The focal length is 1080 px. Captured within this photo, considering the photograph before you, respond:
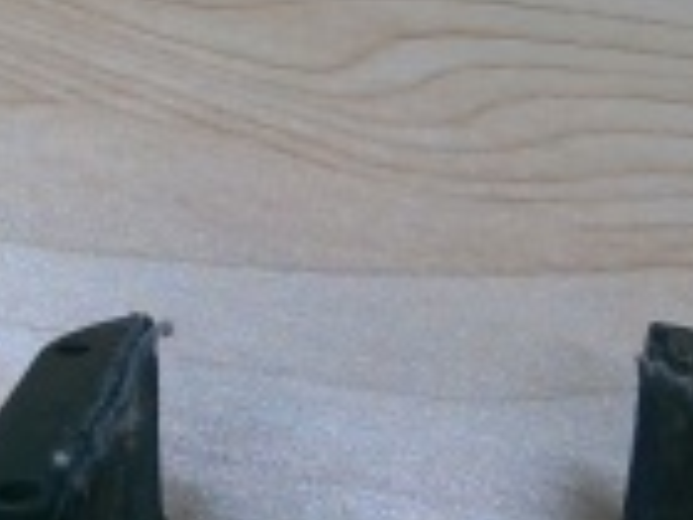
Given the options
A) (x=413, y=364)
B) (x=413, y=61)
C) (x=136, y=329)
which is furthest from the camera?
(x=413, y=61)

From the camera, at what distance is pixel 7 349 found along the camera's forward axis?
0.117m

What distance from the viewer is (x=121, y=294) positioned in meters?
0.122

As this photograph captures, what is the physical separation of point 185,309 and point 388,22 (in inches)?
2.06

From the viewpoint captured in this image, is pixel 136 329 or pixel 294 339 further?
pixel 294 339

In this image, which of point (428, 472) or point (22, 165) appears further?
point (22, 165)

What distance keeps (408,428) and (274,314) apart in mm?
20

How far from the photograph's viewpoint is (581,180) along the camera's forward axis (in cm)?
13.5

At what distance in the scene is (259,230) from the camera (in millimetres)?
128

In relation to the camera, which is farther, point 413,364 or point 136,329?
point 413,364

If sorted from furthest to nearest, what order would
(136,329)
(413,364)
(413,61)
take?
(413,61), (413,364), (136,329)

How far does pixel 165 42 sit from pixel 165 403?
0.178 ft

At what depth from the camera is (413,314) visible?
0.401 feet

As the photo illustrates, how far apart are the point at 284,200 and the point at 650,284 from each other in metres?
0.044

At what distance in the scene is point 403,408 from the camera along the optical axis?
115 mm

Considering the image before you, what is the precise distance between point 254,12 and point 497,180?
0.042 metres

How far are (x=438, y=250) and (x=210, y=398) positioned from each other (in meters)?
0.032

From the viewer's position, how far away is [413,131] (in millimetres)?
138

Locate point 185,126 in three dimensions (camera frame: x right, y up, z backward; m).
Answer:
(-0.020, 0.017, -0.137)

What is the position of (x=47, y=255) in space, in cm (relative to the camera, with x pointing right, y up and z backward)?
(-3.5, 0.0, -12.5)

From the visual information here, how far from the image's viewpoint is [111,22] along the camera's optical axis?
0.147 m

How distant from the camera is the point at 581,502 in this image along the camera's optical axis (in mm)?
110

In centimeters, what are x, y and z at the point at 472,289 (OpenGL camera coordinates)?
(1.4, -0.4, -12.5)
